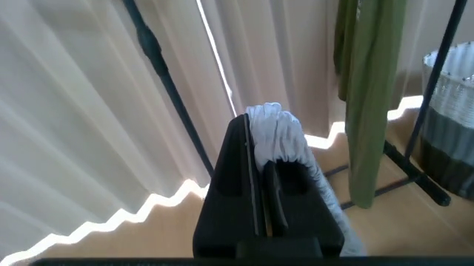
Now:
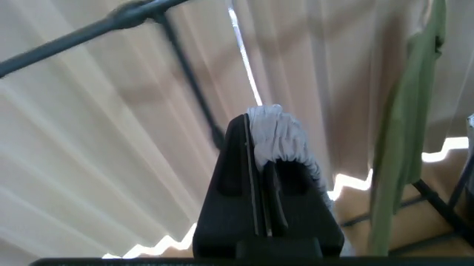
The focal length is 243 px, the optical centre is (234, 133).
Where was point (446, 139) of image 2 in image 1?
[403, 98]
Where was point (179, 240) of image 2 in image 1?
[134, 212]
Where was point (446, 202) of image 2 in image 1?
[403, 153]
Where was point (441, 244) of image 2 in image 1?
[398, 192]
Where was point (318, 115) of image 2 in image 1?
[275, 59]
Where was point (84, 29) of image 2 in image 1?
out of view
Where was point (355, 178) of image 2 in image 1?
[317, 137]
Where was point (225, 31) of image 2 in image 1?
out of view
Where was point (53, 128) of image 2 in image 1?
out of view
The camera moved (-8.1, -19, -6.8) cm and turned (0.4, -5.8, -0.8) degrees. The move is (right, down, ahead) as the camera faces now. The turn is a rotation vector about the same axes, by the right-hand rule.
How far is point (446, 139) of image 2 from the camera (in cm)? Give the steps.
Same point in image 1: (403, 98)
Lens distortion: too large to triangulate
Estimated depth ≈ 112.9 cm
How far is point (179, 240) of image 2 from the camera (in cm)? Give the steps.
Same point in image 1: (134, 212)
Lens distortion: small
Without the rotation = (134, 212) rotated by (-0.4, 5.8, 0.8) degrees = (160, 210)
Disparity in y = 210 - 240 = -30 px
Pixels from centre = 210 - 133 = 77 px
Depth = (focal length * move down - pixels from centre * move ahead) / disparity = (243 * (-19) - 77 * (-6.8)) / (-30) = (-4617 - (-523.6)) / (-30) = -4093.4 / (-30) = 136.4 cm
